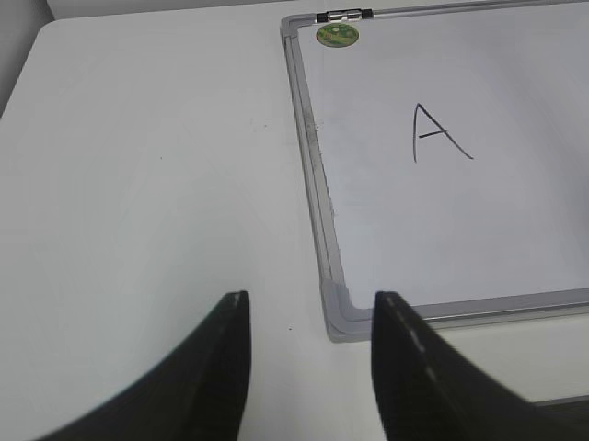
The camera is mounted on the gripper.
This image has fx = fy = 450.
Please tell me whether the surface at (132, 396) or the surface at (556, 240) is farther from the camera. Answer: The surface at (556, 240).
Give me the range from the camera to the surface at (494, 347). I need it in meters. Answer: 0.342 m.
Guess how far the surface at (372, 67) is from the lens. I need it in meters. Answer: 0.547 m.
Report the depth value at the surface at (157, 348). I need it in meters. Answer: 0.349 m.
